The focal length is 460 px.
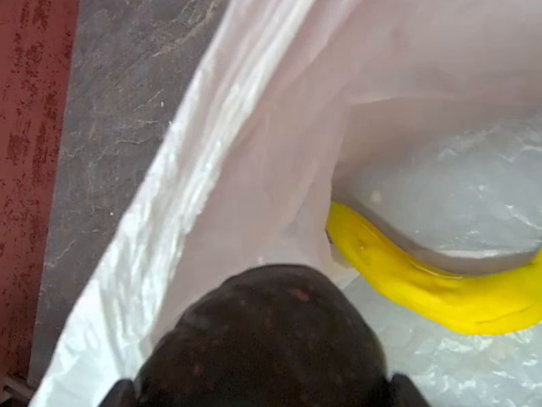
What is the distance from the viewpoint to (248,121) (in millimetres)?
130

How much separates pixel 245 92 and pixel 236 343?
2.49 inches

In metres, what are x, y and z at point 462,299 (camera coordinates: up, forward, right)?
(-0.052, 0.295, 0.116)

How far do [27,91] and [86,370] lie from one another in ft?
2.188

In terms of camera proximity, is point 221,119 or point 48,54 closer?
point 221,119

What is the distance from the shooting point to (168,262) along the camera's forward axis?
14.2 cm

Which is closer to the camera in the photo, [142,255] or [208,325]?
[208,325]

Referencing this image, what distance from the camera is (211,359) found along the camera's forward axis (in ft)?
0.283

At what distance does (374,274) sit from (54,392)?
21.6 centimetres

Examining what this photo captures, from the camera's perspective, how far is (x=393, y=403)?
93 mm

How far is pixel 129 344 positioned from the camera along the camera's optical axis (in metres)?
0.145

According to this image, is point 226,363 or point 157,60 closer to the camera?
point 226,363

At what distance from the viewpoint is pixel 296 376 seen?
84 mm

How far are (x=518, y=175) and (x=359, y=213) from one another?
112 millimetres

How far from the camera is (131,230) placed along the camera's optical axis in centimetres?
13.6

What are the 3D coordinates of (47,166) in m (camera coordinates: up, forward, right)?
(0.058, 0.726, -0.358)

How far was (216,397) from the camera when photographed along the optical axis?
0.083 meters

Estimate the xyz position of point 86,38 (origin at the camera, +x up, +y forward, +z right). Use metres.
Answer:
(0.236, 0.670, -0.282)

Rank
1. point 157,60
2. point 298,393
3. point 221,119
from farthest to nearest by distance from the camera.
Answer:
point 157,60 → point 221,119 → point 298,393

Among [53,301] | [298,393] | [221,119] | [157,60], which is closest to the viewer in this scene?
[298,393]

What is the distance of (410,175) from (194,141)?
0.247 m

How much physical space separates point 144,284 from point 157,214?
2.2 cm

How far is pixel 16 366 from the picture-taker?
2.288 ft
